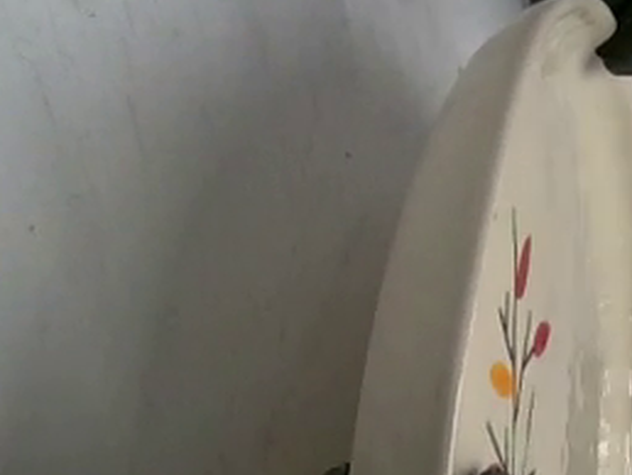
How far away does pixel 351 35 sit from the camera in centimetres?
22.8

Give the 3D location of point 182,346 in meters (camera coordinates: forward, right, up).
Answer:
(0.166, -0.022, -0.019)

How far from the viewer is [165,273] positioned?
0.166m

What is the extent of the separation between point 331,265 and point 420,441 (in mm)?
91

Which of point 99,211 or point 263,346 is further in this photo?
point 263,346

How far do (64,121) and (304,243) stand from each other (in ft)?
0.191

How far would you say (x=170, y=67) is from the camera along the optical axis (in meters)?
0.178

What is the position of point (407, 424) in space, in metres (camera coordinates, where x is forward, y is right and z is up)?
(0.117, 0.011, -0.023)

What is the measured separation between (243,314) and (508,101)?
0.064 m

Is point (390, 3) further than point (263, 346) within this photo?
Yes

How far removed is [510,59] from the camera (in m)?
0.153

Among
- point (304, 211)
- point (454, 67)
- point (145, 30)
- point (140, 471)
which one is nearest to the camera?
point (140, 471)

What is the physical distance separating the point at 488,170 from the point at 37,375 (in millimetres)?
70

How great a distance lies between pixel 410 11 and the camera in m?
0.254

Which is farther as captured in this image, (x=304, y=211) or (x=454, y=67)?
(x=454, y=67)

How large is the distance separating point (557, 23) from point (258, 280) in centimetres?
7.2

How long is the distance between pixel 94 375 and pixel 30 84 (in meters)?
0.044

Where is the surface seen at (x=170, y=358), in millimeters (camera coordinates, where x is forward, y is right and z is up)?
(162, -24, -20)

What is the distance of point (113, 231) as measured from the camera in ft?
0.522

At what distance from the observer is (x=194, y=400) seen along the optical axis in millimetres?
165

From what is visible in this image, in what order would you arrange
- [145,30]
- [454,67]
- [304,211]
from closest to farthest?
[145,30] → [304,211] → [454,67]

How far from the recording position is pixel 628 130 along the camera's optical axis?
238 mm

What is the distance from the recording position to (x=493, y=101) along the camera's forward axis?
14.5cm
